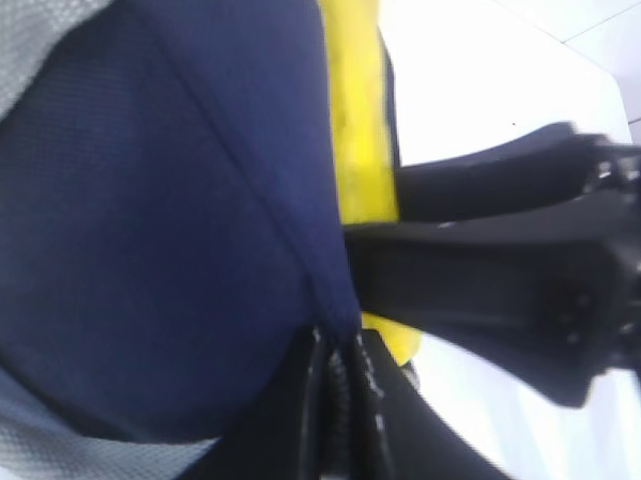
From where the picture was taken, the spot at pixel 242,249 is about 0.113 m away.
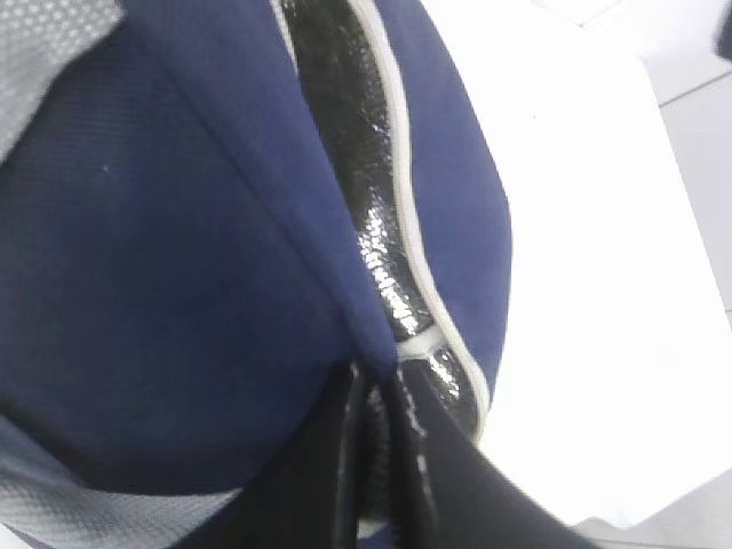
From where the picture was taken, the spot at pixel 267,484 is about 0.076 m away.
